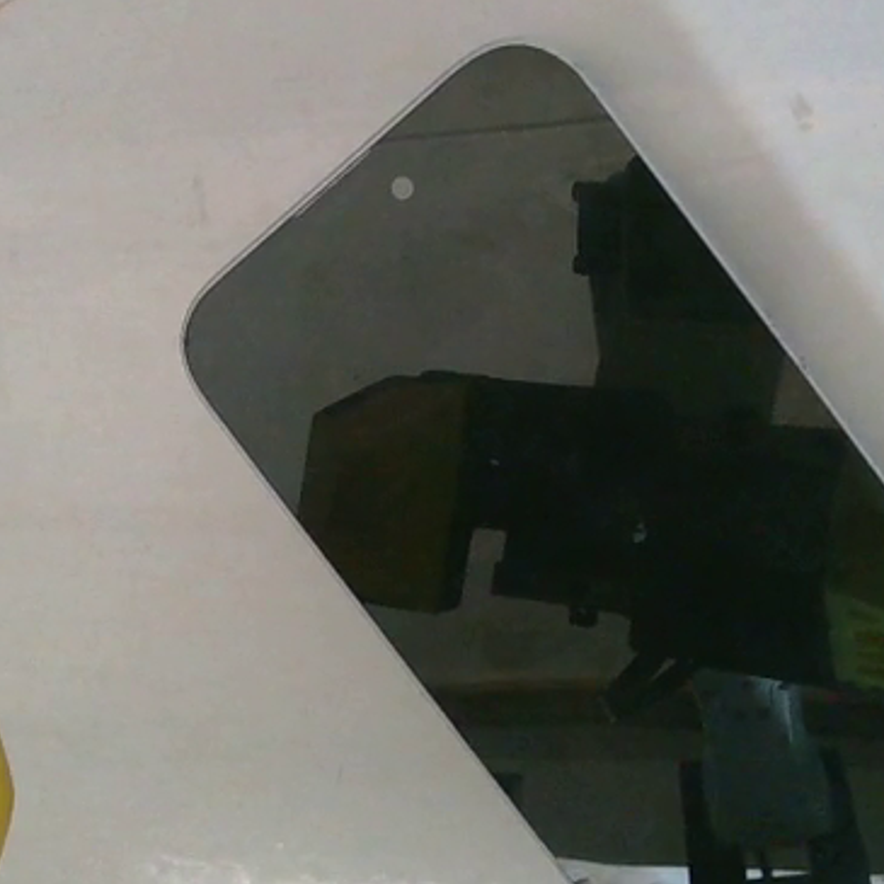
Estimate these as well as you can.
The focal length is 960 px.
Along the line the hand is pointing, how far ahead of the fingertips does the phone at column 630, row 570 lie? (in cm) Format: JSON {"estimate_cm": 4.1}
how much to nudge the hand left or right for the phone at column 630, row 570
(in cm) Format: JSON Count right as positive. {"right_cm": 2.3}
